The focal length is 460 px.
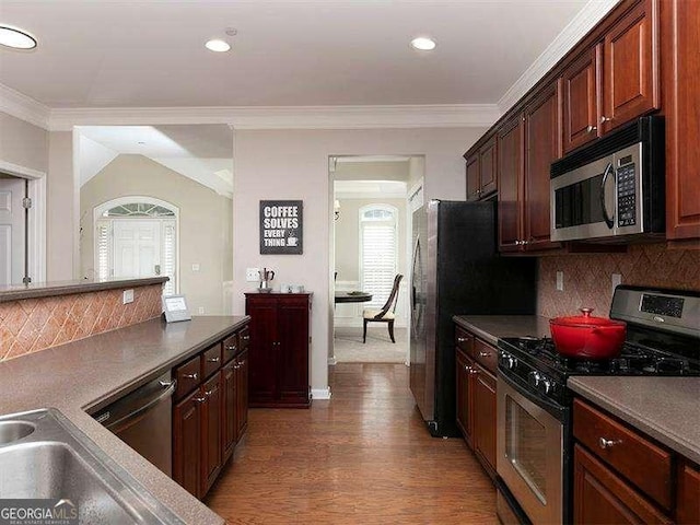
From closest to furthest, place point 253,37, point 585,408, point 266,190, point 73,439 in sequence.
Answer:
point 73,439
point 585,408
point 253,37
point 266,190

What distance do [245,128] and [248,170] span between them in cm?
39

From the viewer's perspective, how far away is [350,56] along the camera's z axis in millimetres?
3164

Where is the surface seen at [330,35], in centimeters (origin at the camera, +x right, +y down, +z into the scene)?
(-12, -141, 288)

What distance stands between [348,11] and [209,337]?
1944 mm

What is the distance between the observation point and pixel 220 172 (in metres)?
7.43

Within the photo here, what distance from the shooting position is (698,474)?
1052 millimetres

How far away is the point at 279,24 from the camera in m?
2.75

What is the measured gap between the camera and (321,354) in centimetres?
435

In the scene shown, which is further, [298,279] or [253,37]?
[298,279]

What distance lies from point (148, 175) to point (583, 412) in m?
7.89

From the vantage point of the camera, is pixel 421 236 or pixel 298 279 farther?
pixel 298 279

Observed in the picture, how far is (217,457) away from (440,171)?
3.05 metres

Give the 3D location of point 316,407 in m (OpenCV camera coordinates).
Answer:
(-0.29, 1.28, 4.08)

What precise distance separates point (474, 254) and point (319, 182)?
1698 millimetres

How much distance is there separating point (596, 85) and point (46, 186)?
183 inches

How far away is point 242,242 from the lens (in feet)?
14.3

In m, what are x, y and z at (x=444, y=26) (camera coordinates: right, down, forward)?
(0.57, -1.41, 2.77)

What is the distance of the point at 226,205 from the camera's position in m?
8.31

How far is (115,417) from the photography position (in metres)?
1.47

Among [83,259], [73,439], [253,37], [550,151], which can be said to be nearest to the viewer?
[73,439]

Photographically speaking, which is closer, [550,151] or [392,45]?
[550,151]

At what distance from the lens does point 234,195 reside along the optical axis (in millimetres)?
4348
